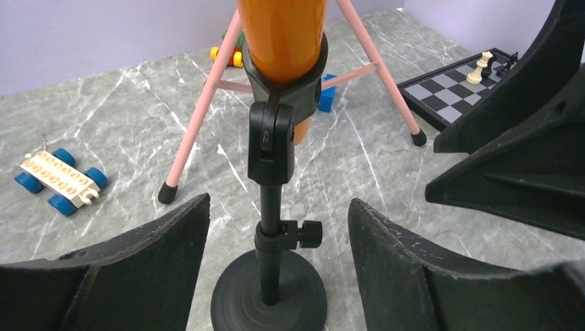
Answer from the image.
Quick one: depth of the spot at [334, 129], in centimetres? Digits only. 47.5
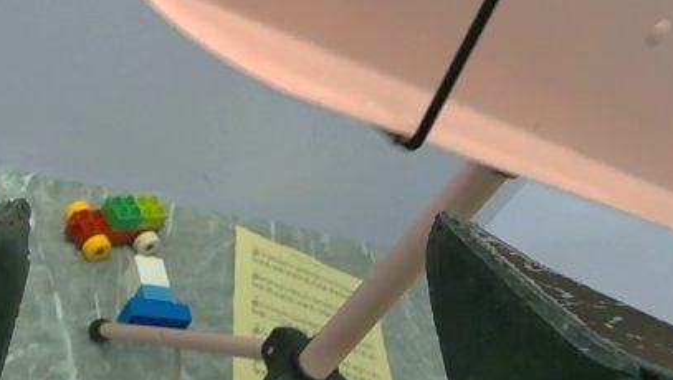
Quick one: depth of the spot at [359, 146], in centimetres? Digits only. 93.1
